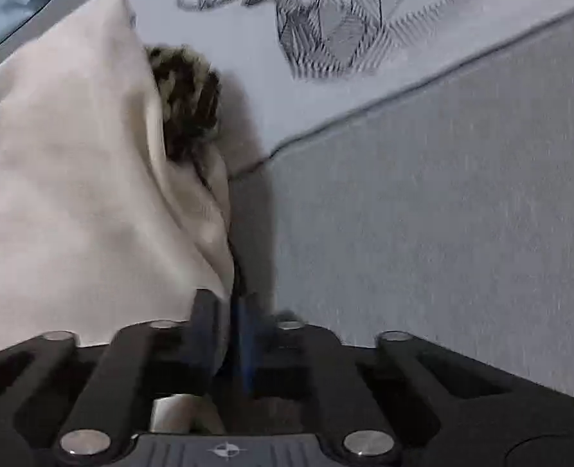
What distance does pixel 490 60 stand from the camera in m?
0.21

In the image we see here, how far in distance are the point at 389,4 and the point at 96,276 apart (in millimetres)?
219

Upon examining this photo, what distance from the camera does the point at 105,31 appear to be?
181mm

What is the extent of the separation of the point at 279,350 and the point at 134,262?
0.07m

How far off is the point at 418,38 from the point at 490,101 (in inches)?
2.35

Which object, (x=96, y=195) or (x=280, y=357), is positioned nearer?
(x=280, y=357)

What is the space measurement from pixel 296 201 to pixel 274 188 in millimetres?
16

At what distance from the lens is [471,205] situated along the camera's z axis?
18.4cm

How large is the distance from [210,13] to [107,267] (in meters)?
0.27

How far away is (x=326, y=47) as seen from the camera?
0.26 meters

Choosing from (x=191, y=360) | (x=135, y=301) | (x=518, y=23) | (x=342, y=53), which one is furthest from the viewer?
(x=342, y=53)

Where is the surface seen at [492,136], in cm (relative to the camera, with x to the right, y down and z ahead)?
(8.9, -4.0, 19.2)

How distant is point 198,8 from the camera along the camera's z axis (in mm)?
354

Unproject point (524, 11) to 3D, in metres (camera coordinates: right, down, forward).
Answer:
(0.125, -0.109, 0.207)

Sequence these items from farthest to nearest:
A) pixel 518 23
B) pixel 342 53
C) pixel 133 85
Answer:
pixel 342 53 → pixel 518 23 → pixel 133 85

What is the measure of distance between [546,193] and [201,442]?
16.3cm

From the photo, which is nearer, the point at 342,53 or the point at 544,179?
the point at 544,179

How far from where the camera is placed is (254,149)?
248 millimetres

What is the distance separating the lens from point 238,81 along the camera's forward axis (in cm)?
28.2

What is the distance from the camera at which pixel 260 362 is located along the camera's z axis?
9.3 cm

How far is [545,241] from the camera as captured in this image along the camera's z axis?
163mm

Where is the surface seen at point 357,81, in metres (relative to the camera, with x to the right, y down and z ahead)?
(0.038, -0.077, 0.239)

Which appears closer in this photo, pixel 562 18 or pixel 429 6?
pixel 562 18
